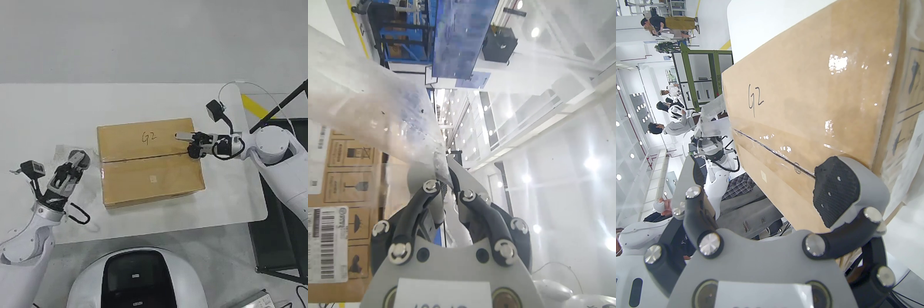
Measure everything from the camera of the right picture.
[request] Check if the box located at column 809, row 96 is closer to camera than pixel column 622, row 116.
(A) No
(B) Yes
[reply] B
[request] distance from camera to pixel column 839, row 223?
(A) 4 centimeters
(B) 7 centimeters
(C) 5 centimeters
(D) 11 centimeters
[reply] B
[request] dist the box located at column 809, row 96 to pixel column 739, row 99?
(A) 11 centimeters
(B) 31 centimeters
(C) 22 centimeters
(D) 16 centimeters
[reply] D
